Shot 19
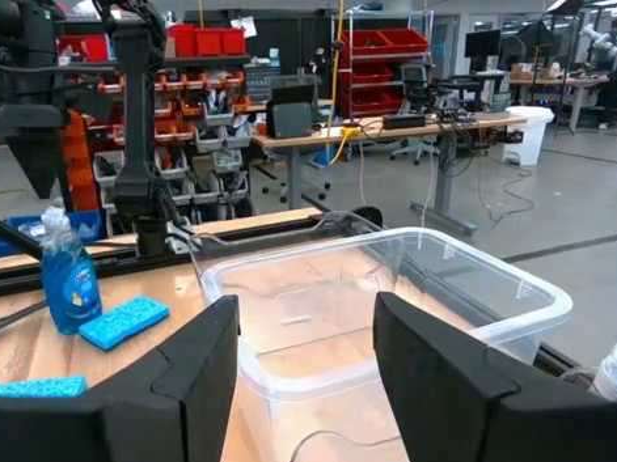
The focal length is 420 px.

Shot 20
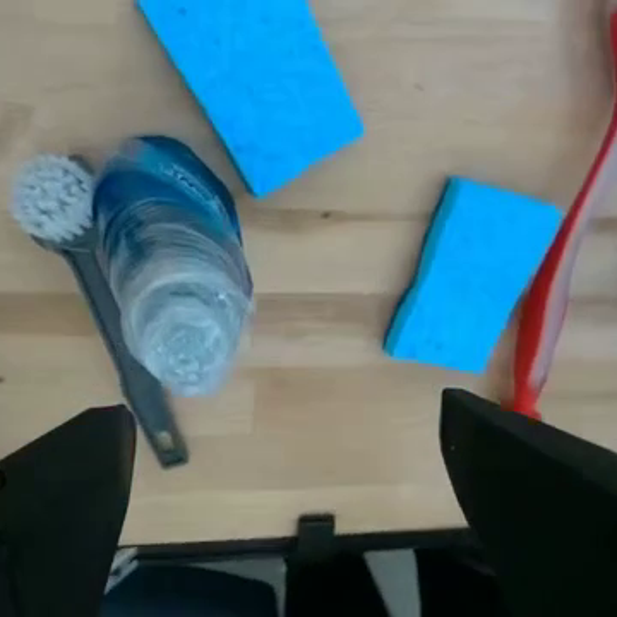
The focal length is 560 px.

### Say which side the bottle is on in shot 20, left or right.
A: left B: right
A

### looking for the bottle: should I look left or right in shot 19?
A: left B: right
A

